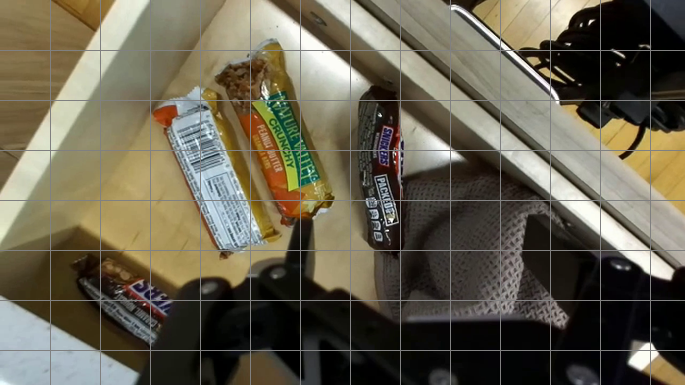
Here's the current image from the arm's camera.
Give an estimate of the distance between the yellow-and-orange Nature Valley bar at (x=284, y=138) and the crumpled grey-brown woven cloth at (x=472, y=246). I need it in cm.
14.4 centimetres

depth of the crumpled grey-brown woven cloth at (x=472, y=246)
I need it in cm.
25.7 centimetres

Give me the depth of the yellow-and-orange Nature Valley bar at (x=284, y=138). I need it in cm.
26.8 centimetres

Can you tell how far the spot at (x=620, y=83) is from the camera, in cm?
25.8 centimetres

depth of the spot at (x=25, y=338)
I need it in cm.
18.2 centimetres

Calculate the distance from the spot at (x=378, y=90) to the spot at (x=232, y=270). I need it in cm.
18.3 centimetres

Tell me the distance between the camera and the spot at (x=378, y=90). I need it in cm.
27.2 centimetres

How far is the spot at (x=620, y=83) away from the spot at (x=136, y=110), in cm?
32.1 centimetres

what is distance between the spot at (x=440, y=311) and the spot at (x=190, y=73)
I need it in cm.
23.7 centimetres

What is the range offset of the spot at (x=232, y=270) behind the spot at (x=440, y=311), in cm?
7.4 centimetres

